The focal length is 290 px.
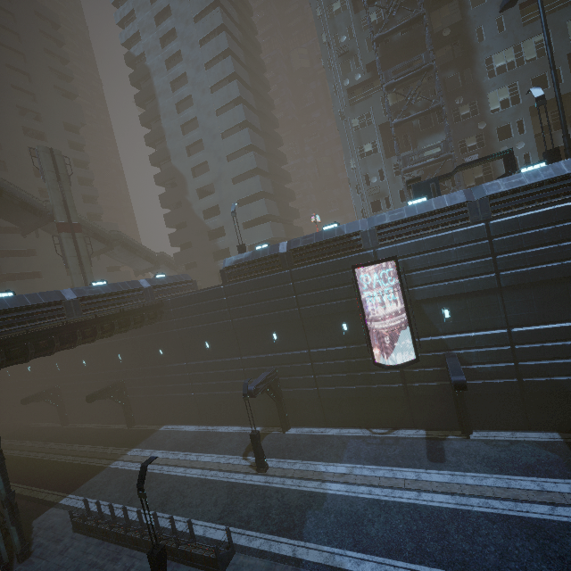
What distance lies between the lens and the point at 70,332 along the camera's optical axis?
19.4m

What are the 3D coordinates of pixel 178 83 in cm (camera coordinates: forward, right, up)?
(3959, -1479, 2802)

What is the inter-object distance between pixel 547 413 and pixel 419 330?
7627mm

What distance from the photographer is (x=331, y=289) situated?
19.4 metres

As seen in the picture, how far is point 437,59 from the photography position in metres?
27.8

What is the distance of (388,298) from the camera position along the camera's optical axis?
18.0 metres

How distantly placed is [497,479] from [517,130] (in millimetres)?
27955

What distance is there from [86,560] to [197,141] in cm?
4177

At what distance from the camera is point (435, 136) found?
2664cm

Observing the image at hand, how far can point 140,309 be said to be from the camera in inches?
928

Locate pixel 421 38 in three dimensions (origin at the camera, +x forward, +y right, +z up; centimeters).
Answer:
(2647, 1261, 2287)

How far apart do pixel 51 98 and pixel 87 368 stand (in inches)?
1730

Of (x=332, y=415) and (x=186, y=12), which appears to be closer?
(x=332, y=415)

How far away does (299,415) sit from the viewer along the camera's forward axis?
71.9 feet

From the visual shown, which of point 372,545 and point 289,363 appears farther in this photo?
point 289,363

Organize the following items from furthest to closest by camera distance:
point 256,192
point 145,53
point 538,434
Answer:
1. point 145,53
2. point 256,192
3. point 538,434

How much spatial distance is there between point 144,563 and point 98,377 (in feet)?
74.5

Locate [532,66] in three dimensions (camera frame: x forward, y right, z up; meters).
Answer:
(24.47, 21.14, 18.77)

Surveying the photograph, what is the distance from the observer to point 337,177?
63.9 metres

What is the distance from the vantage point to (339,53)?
30.1m

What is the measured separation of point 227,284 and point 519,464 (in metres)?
20.7

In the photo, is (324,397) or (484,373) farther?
(324,397)

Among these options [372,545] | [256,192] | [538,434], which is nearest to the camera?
[372,545]
